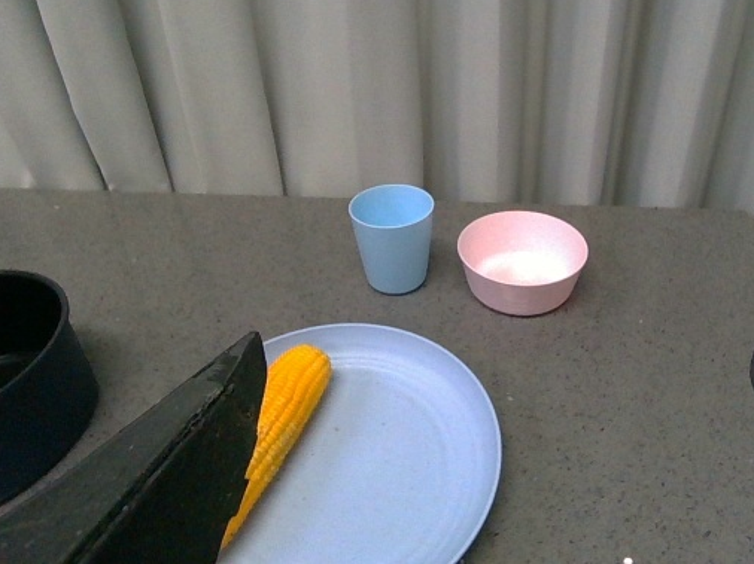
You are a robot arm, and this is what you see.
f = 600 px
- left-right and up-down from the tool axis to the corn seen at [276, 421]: Left: 4.7 in, then down: 9.3 in.
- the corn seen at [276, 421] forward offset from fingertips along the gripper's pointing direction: 7.3 in.
